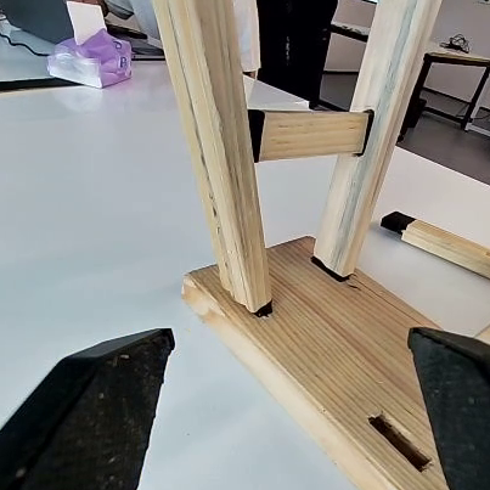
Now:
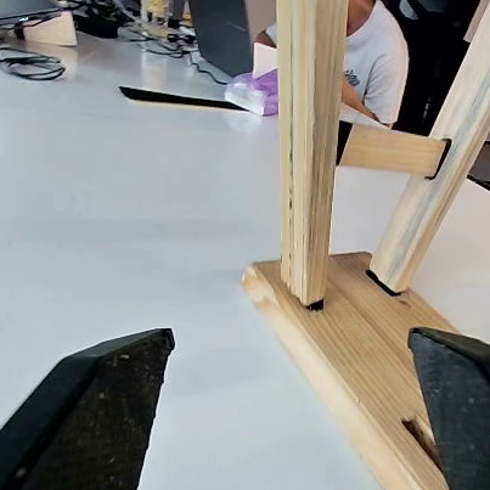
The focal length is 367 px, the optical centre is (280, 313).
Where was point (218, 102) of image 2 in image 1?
[42, 81]
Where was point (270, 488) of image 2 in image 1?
out of view
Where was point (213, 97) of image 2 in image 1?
[36, 76]
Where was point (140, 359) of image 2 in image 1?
on the gripper
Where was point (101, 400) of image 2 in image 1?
on the gripper
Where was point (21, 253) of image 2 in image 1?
out of view
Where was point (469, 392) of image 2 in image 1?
on the gripper
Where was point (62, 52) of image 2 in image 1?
out of view
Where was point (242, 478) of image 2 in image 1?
out of view
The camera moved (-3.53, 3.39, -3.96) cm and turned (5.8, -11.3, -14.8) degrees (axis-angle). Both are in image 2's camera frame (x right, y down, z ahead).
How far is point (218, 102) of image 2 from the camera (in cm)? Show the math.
Match in image 1: (42, 81)
Lens distortion: small
With the camera's turn undone = (42, 81) rotated by (-5.8, 11.3, 14.8) degrees = (195, 109)
Parallax in x = 195 - 218 = -23 px
Pixels from centre = 195 - 280 = -85 px
Depth = (focal length * move right - pixels from centre * move ahead) / parallax = (367 * (-3.53) - (-85) * (-3.96)) / (-23) = (-1295.51 - 336.6) / (-23) = -1632.11 / (-23) = 71.0 cm
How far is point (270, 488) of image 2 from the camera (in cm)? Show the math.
Match in image 1: out of view, so can't triangulate
Depth ≈ 18.4 cm
